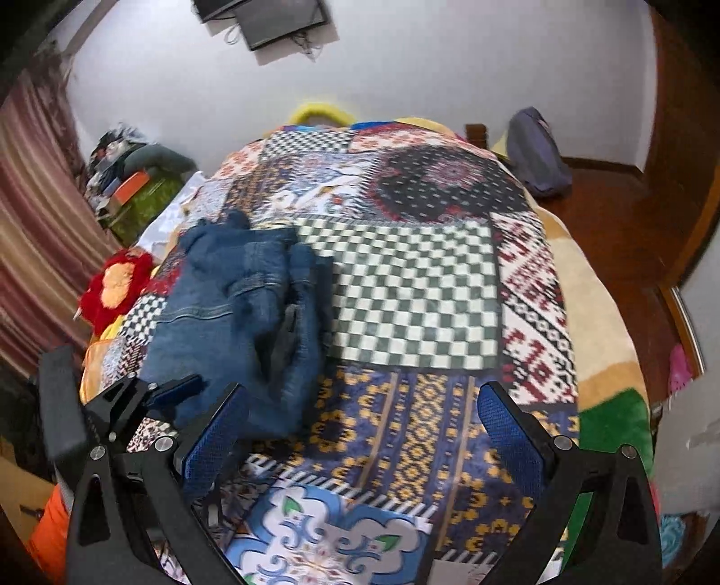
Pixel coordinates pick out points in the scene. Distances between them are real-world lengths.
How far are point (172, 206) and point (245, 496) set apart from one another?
109.7 cm

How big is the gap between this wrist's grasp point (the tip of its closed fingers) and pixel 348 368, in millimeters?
140

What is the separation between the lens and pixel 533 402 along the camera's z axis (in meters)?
0.186

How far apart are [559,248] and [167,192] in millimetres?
1950

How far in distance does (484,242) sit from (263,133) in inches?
59.75

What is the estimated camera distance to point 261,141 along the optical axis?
2.170ft

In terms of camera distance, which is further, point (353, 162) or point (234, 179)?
point (234, 179)

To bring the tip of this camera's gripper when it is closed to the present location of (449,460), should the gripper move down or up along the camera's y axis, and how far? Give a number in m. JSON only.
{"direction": "down", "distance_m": 0.087}

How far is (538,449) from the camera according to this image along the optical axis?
0.198ft

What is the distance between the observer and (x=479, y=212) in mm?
335

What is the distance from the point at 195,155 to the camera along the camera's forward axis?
1361mm

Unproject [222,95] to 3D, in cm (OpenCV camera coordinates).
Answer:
(-78.2, -115.1, 105.9)

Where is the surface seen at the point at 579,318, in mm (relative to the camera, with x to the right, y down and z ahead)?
(210, 15, 209)

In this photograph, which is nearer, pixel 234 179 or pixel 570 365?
pixel 570 365

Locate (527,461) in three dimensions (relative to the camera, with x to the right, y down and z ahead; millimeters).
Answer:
(51, 49, 64)

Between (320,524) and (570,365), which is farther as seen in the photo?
(570,365)

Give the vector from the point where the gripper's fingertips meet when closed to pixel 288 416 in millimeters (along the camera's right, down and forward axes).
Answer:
(-60, 52, 71)

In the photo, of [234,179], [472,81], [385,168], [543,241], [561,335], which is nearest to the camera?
[561,335]

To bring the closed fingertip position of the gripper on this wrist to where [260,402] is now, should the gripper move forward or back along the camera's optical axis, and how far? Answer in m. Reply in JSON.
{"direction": "forward", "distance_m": 0.069}

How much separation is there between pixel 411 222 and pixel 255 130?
1.436m

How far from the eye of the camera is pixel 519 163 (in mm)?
1085

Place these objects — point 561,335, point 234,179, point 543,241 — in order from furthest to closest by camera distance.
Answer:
point 234,179, point 543,241, point 561,335

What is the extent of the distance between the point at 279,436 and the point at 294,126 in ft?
2.576

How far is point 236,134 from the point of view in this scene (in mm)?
1278

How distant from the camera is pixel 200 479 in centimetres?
6.0

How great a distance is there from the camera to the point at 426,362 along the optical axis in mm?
246

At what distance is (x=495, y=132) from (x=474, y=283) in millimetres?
1434
